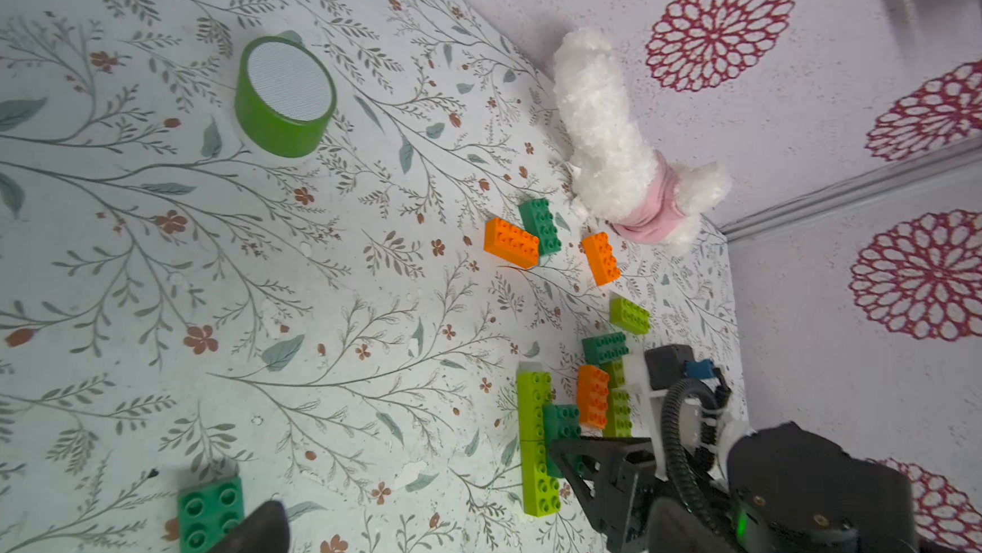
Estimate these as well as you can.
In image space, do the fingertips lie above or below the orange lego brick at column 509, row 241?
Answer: below
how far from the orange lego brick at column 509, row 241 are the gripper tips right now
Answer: 331mm
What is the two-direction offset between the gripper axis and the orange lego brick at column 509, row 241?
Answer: right: 38mm / down: 38mm
